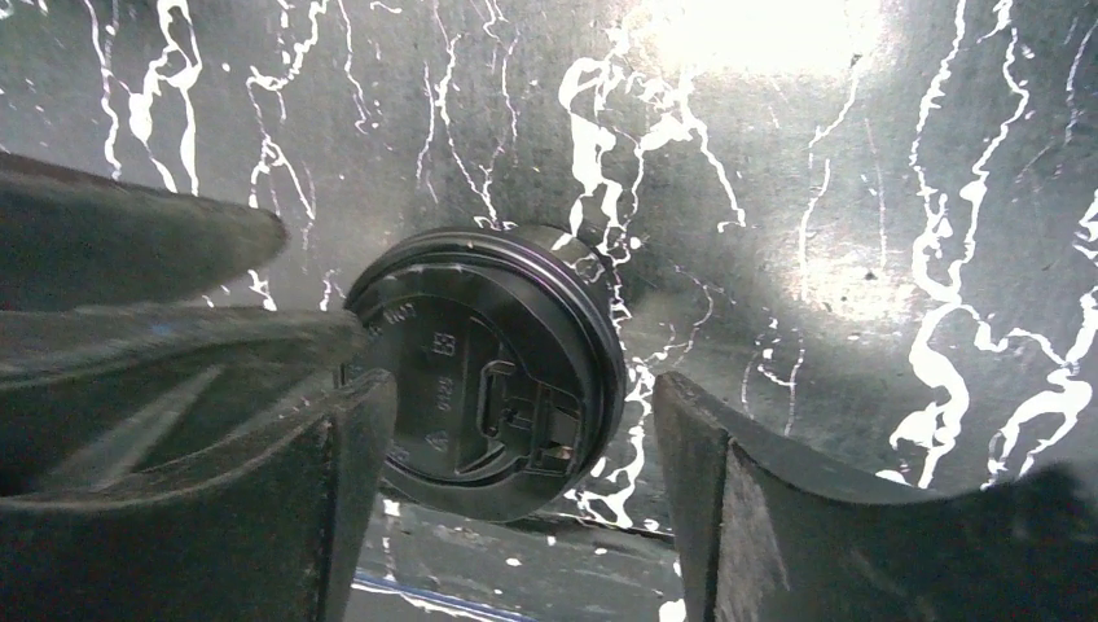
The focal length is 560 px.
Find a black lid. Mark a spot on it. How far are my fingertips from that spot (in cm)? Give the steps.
Where the fingertips would meet: pixel (520, 383), depth ≈ 14.9 cm
Black lid: pixel (486, 320), depth ≈ 14.9 cm
Ahead = object depth − fingertip depth = 14.9 − 14.9 = 0.0 cm
Right of the fingertips ≈ -0.9 cm
Down from the fingertips ≈ -1.7 cm
Total distance = √(ahead² + right² + down²) = √(0.0² + (-0.9)² + (-1.7)²) = 1.9 cm
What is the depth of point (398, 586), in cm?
34.0
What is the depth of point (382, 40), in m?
0.231
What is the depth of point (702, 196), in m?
0.223
